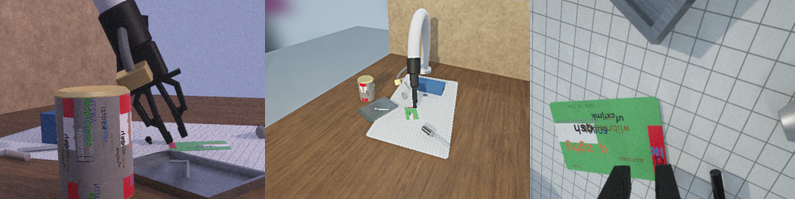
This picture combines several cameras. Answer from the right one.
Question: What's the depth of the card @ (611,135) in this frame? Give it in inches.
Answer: 5 in

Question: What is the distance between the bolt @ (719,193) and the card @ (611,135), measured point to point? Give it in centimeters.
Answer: 7 cm

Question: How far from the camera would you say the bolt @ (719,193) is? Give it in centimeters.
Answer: 10 cm

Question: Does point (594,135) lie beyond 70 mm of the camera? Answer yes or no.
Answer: yes

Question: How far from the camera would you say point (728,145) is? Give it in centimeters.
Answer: 10 cm

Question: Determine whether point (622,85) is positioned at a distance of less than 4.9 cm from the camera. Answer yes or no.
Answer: no

